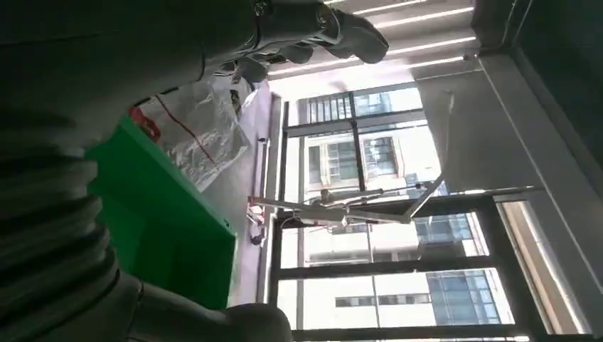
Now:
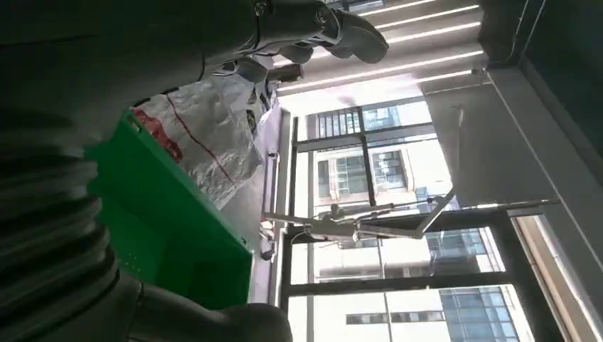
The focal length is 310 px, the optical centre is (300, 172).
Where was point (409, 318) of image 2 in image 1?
[397, 301]
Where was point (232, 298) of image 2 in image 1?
[215, 280]
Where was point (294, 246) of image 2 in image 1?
[284, 230]
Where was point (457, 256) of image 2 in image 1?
[444, 241]
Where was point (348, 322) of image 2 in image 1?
[337, 305]
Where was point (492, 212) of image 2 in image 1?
[479, 198]
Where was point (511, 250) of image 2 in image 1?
[496, 235]
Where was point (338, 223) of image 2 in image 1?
[328, 208]
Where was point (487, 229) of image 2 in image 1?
[473, 214]
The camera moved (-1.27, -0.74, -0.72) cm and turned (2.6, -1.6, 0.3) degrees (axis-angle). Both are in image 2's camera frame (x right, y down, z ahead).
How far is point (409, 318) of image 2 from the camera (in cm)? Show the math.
In image 1: (397, 301)
Lens distortion: small
Without the rotation = (397, 301) rotated by (-2.6, 1.6, -0.3) degrees = (409, 319)
Parallax in y = 319 − 318 = 1 px, too small to triangulate
Depth by eye ≈ 305.8 cm
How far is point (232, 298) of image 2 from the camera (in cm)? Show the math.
In image 1: (215, 280)
Lens distortion: small
Without the rotation = (215, 280) rotated by (-2.6, 1.6, -0.3) degrees = (223, 296)
Parallax in x = 223 − 232 = -9 px, too small to triangulate
Depth by eye ≈ 50.1 cm
